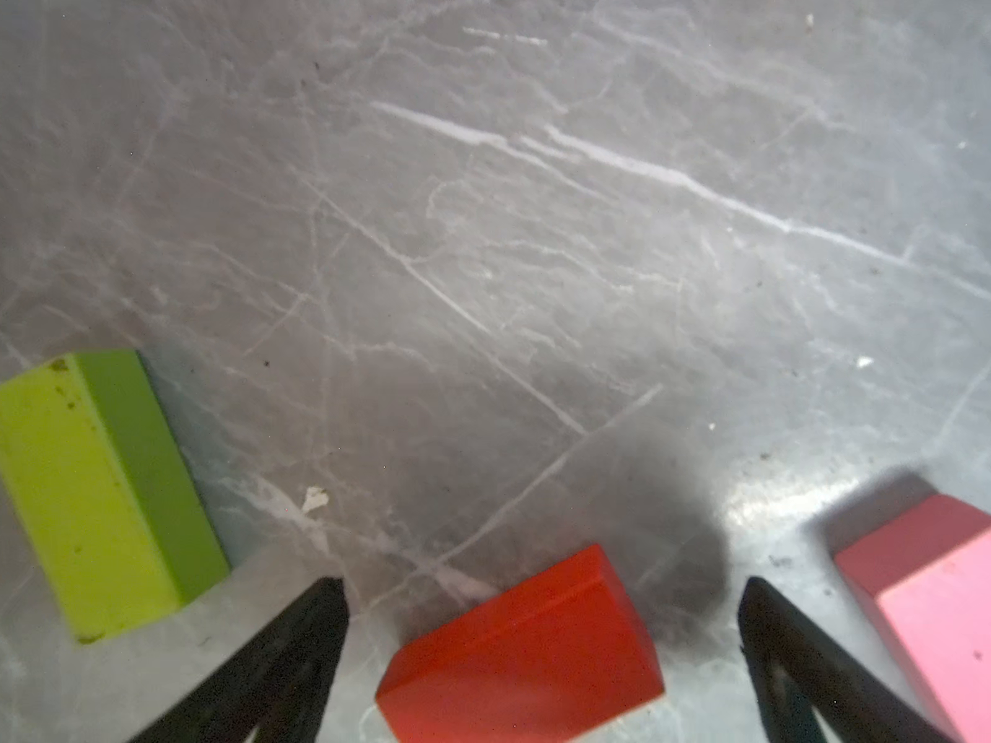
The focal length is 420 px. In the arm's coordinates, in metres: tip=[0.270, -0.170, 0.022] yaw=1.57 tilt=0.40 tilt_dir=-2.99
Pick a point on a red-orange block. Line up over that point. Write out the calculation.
Red-orange block: at (521, 649)
Going straight down, the gripper lands at: (538, 605)
Error right in the image ≈ -0.004 m
Error up in the image ≈ -0.009 m
Image right, in the arm's axes = (cos(yaw), sin(yaw)) = (cos(1.57), sin(1.57)) = (0.001, 1.000)
Image up, in the arm's axes = (-sin(yaw), cos(yaw)) = (-1.000, 0.001)
Move = error right × image right + error up × image up = -0.004 × (0.001, 1.000) + (-0.009) × (-1.000, 0.001) = (0.009, -0.004) m
New position = tip + move = (0.270, -0.170) + (0.009, -0.004) = (0.279, -0.174) m
Length of the move = √(0.009² + (-0.004)²) = 0.010 m
Lined up to begin with (within 0.02 m)? 0.010 < 0.02, so yes
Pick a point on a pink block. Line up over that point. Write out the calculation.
Pink block: at (978, 630)
Going straight down, the gripper lands at: (538, 605)
Error right in the image ≈ 0.092 m
Error up in the image ≈ -0.001 m
Image right, in the arm's axes = (cos(yaw), sin(yaw)) = (cos(1.57), sin(1.57)) = (0.001, 1.000)
Image up, in the arm's axes = (-sin(yaw), cos(yaw)) = (-1.000, 0.001)
Move = error right × image right + error up × image up = 0.092 × (0.001, 1.000) + (-0.001) × (-1.000, 0.001) = (0.001, 0.092) m
New position = tip + move = (0.270, -0.170) + (0.001, 0.092) = (0.271, -0.078) m
Length of the move = √(0.001² + 0.092²) = 0.092 m
Lined up to begin with (within 0.02 m)? 0.092 ≥ 0.02, so no
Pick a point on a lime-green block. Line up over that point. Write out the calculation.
Lime-green block: at (91, 490)
Going straight down, the gripper lands at: (538, 605)
Error right in the image ≈ -0.102 m
Error up in the image ≈ 0.024 m
Image right, in the arm's axes = (cos(yaw), sin(yaw)) = (cos(1.57), sin(1.57)) = (0.001, 1.000)
Image up, in the arm's axes = (-sin(yaw), cos(yaw)) = (-1.000, 0.001)
Move = error right × image right + error up × image up = -0.102 × (0.001, 1.000) + 0.024 × (-1.000, 0.001) = (-0.024, -0.102) m
New position = tip + move = (0.270, -0.170) + (-0.024, -0.102) = (0.246, -0.272) m
Length of the move = √((-0.024)² + (-0.102)²) = 0.105 m
Lined up to begin with (within 0.02 m)? 0.105 ≥ 0.02, so no
